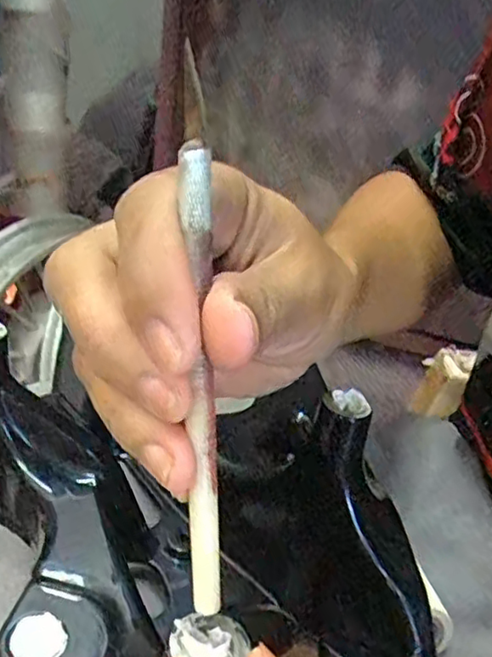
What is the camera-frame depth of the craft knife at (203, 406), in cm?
15.6
